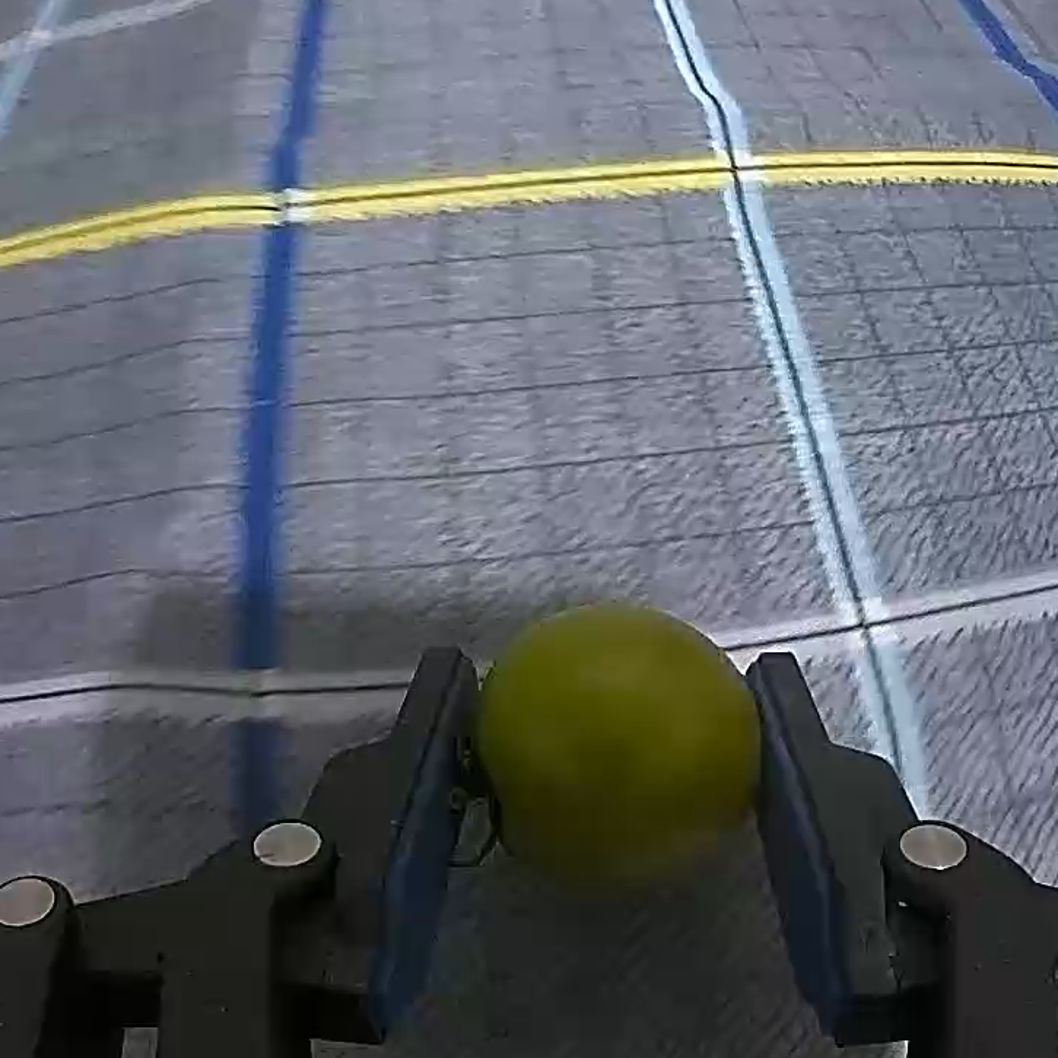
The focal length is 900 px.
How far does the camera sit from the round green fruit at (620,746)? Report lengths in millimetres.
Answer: 93
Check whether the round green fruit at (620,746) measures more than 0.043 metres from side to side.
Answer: No.
